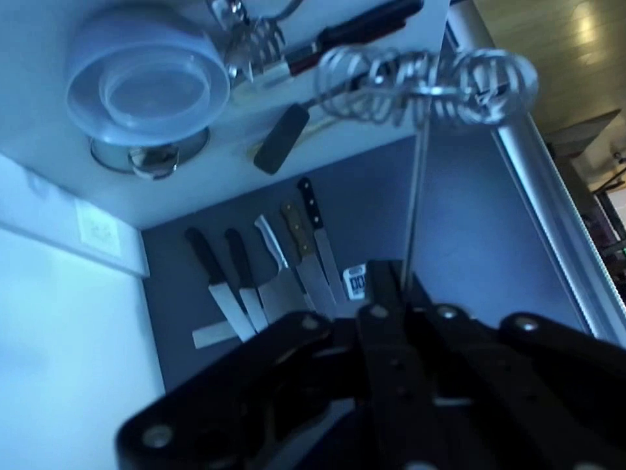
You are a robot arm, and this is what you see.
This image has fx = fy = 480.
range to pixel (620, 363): 11 centimetres
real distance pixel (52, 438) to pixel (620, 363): 64 centimetres
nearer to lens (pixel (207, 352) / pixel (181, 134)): Pixel (181, 134)
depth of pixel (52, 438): 57 centimetres
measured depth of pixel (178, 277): 97 centimetres
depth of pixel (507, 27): 242 centimetres
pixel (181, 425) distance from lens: 9 centimetres
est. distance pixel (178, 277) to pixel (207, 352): 16 centimetres
